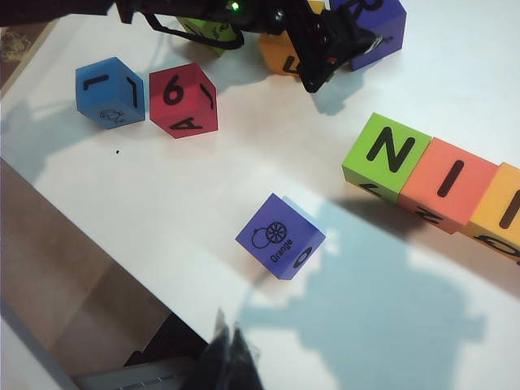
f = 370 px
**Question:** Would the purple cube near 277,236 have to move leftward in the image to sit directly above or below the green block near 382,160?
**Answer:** no

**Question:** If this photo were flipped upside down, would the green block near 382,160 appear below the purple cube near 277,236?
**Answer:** yes

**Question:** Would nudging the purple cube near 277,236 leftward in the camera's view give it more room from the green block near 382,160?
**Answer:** yes

